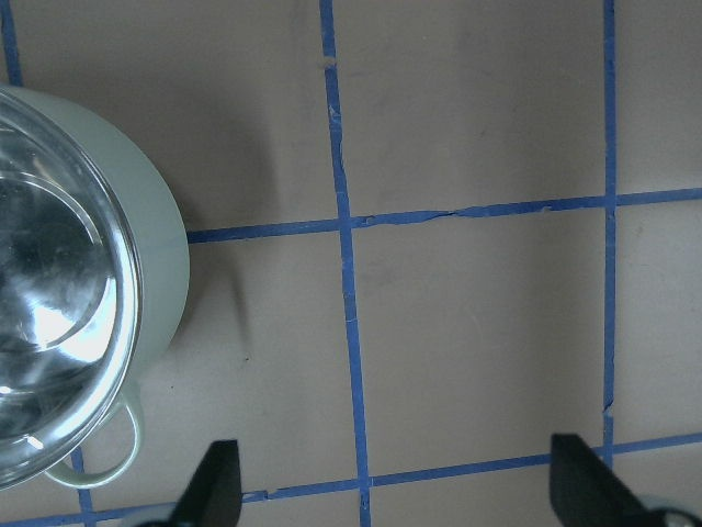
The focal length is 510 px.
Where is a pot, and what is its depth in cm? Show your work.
Location: (95, 266)
Endpoints: (94, 114), (94, 486)
Apparent span = 486 − 114 = 372 px
Physical span ≈ 25.1 cm
Distance from the camera = focal length × physical span ÷ apparent span = 510 × 25.1 ÷ 372 = 34.4 cm
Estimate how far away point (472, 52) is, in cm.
41.5
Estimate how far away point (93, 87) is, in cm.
39.1
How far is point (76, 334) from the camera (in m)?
0.376
